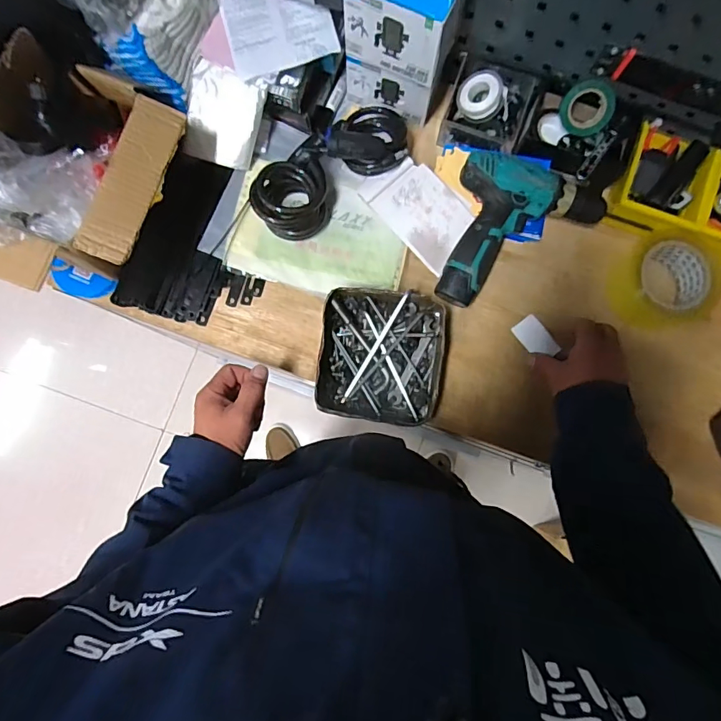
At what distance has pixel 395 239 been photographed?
62.8 centimetres

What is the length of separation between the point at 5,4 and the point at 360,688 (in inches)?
24.96

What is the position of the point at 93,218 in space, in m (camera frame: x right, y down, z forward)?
(-0.284, -0.151, 0.494)

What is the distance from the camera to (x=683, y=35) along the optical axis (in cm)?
49.5

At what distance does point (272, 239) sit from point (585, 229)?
0.426 m

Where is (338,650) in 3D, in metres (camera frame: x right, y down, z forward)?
(-0.010, 0.134, 0.213)

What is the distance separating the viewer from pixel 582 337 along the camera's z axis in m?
0.558

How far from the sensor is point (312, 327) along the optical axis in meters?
0.622

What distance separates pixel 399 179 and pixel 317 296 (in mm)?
190

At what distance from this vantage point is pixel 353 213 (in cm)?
63.4

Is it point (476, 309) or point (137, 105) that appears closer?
point (137, 105)

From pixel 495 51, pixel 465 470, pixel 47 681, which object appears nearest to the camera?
pixel 47 681

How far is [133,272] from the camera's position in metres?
0.604

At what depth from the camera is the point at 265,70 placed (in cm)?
55.7

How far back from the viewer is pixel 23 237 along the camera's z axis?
490mm

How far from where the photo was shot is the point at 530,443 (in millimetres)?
592

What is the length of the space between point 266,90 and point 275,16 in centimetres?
8.3

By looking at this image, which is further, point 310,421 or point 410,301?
point 310,421

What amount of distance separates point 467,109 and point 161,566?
24.53 inches

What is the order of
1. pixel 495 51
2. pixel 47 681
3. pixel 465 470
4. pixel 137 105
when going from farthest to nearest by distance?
1. pixel 465 470
2. pixel 495 51
3. pixel 137 105
4. pixel 47 681

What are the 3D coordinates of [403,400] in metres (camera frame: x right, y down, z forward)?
(0.055, 0.051, 0.599)

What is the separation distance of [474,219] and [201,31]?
0.402 meters

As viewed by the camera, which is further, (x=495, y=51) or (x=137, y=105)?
(x=495, y=51)
